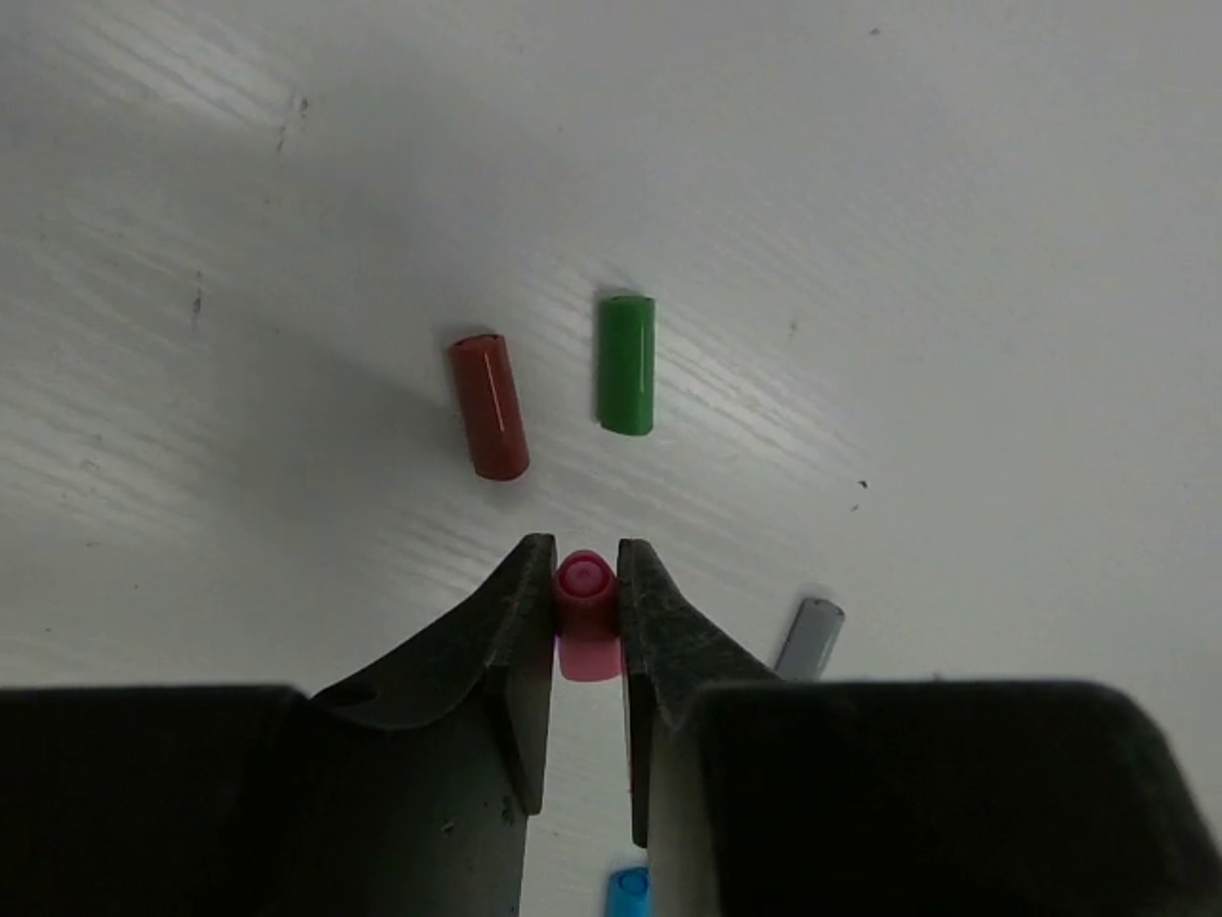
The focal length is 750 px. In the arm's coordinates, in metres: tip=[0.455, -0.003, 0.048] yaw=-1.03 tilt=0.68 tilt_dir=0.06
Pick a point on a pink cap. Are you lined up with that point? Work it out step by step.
Pink cap: pixel (583, 587)
Going straight down, the gripper lands at: (587, 550)
Gap right in the picture ≈ -0.004 m
Gap up in the picture ≈ -0.001 m
Picture right, in the arm's axes = (cos(yaw), sin(yaw)) = (cos(-1.03), sin(-1.03)) = (0.515, -0.857)
Picture up, in the arm's axes = (-sin(yaw), cos(yaw)) = (0.857, 0.515)
Move = gap right × picture right + gap up × picture up = -0.004 × (0.515, -0.857) + (-0.001) × (0.857, 0.515) = (-0.003, 0.003) m
New position = tip + move = (0.455, -0.003) + (-0.003, 0.003) = (0.452, 0.000) m
Length of the move = √((-0.003)² + 0.003²) = 0.004 m
Lined up (within 0.02 m)? 0.004 < 0.02, so yes
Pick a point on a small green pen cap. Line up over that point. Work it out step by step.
Small green pen cap: pixel (625, 316)
Going straight down, the gripper lands at: (587, 550)
Gap right in the picture ≈ 0.018 m
Gap up in the picture ≈ 0.043 m
Picture right, in the arm's axes = (cos(yaw), sin(yaw)) = (cos(-1.03), sin(-1.03)) = (0.515, -0.857)
Picture up, in the arm's axes = (-sin(yaw), cos(yaw)) = (0.857, 0.515)
Move = gap right × picture right + gap up × picture up = 0.018 × (0.515, -0.857) + 0.043 × (0.857, 0.515) = (0.046, 0.007) m
New position = tip + move = (0.455, -0.003) + (0.046, 0.007) = (0.501, 0.004) m
Length of the move = √(0.046² + 0.007²) = 0.047 m
Lined up before moving (within 0.02 m)? 0.047 ≥ 0.02, so no
